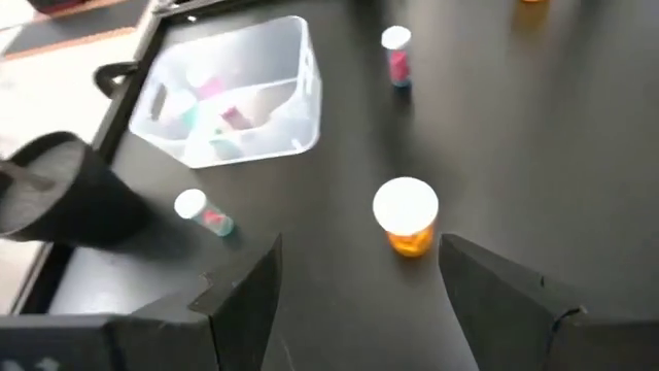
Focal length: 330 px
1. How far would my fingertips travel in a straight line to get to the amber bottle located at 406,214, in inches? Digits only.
5.4
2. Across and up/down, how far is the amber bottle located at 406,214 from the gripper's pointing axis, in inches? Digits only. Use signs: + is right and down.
[1.7, 1.8]
